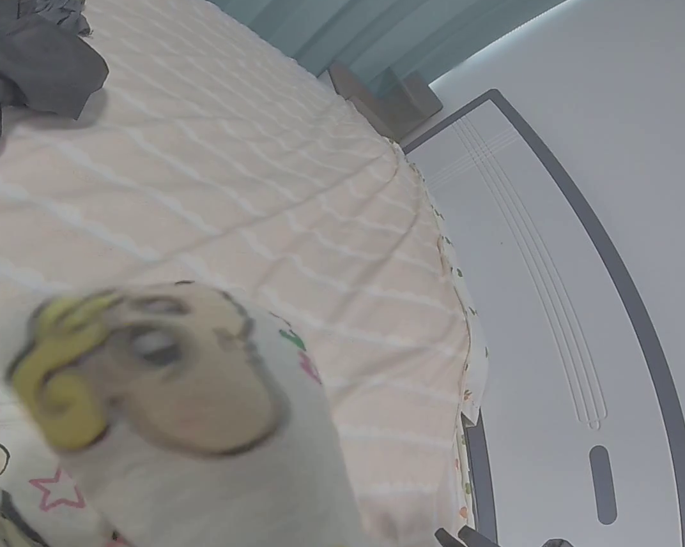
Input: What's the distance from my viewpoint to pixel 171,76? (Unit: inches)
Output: Depth: 18.9 inches.
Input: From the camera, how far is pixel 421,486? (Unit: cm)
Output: Somewhere near 44.0 centimetres.
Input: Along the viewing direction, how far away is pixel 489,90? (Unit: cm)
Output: 120.1 centimetres.
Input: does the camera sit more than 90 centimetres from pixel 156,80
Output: No
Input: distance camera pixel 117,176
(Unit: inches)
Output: Its depth is about 12.2 inches.
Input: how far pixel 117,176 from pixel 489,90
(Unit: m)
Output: Close to 1.339 metres.
